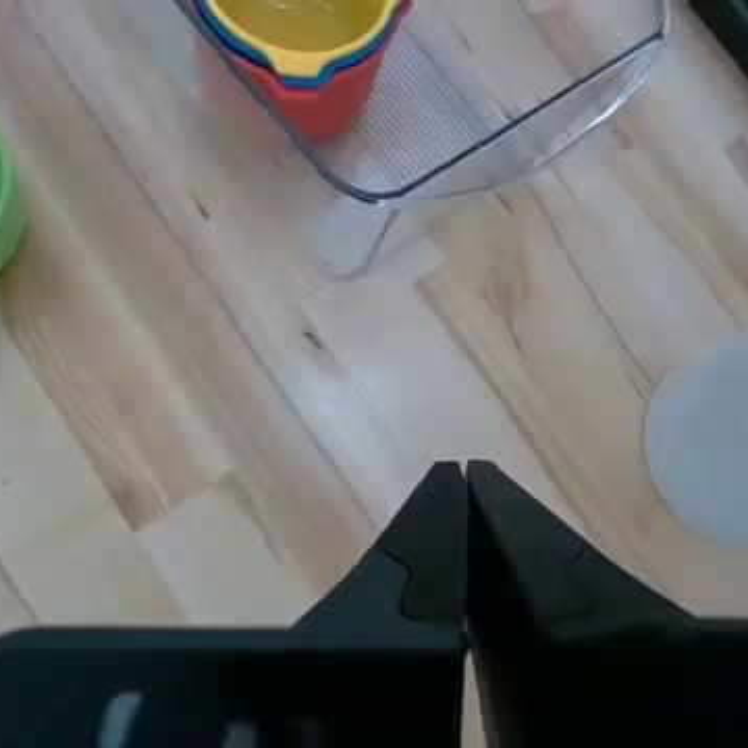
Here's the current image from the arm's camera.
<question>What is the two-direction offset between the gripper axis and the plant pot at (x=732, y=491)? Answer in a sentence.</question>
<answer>Go 12.3 cm to the right and 7.9 cm down.</answer>
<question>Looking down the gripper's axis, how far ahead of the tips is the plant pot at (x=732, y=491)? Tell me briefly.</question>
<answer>13.7 cm or so.</answer>
